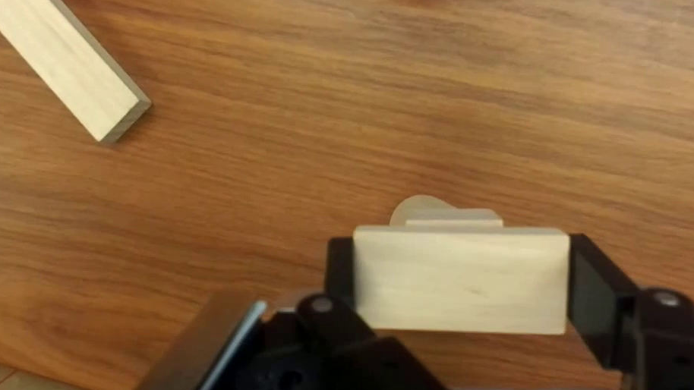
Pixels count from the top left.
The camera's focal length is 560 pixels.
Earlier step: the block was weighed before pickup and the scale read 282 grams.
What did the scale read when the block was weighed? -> 282 grams
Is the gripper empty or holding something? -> Holding something
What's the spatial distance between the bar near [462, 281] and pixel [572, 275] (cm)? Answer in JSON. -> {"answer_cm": 3.1}
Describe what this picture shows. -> A black gripper holds a pale wooden block above a brown wood-grain surface, with another pale wooden piece at the upper left.
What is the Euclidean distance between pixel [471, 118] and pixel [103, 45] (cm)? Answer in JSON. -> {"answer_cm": 19.1}
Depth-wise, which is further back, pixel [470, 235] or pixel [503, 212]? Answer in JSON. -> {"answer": "pixel [503, 212]"}
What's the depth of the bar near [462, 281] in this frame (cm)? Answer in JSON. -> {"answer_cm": 16.2}
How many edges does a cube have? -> A cube has twelve edges.
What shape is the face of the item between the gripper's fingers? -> It is a rectangle.
